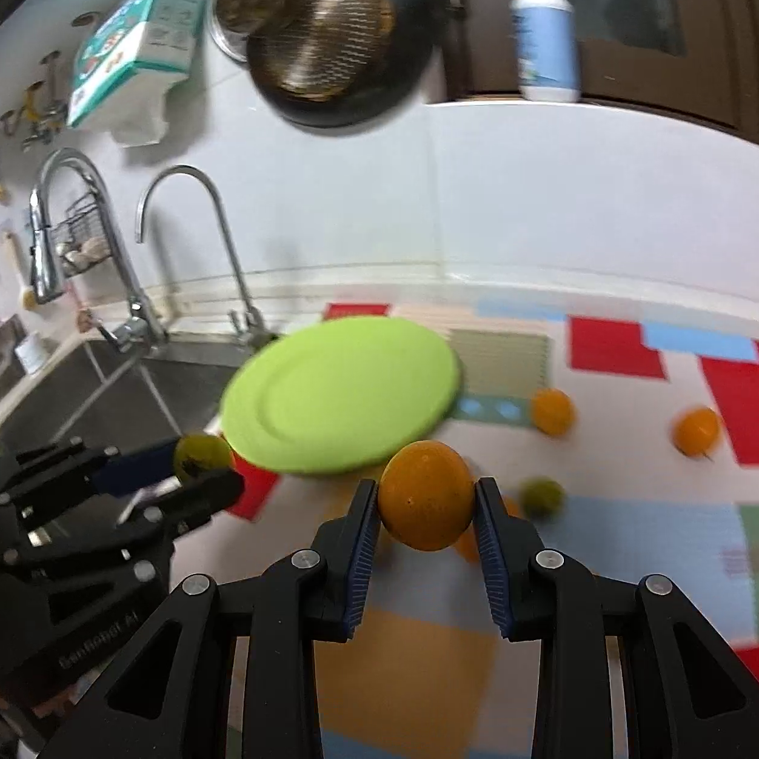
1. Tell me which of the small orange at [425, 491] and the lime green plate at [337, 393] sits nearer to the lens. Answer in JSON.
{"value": "small orange"}
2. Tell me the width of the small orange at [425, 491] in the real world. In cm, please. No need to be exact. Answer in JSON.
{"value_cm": 3}
